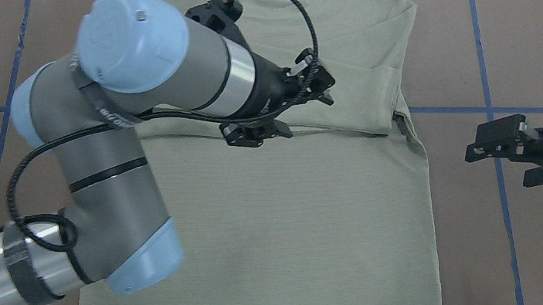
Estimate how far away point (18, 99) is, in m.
0.488
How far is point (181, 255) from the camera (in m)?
0.506
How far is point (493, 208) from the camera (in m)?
0.845
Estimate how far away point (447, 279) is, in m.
0.799
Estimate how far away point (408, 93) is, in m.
0.916
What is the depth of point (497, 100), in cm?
90.7
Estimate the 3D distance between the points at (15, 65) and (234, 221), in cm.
47.3
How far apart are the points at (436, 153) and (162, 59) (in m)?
0.589
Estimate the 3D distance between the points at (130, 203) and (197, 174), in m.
0.380
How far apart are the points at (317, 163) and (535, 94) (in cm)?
39.8
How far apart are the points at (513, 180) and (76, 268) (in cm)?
68.5
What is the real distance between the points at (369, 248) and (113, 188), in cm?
46.3
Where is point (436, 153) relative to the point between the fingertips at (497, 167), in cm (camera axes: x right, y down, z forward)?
-1.2, -2.5, 20.1
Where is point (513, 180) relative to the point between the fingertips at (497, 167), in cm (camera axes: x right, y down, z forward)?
10.5, 1.8, 18.3
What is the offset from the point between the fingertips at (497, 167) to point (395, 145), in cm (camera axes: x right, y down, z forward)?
-7.7, -3.8, 20.1
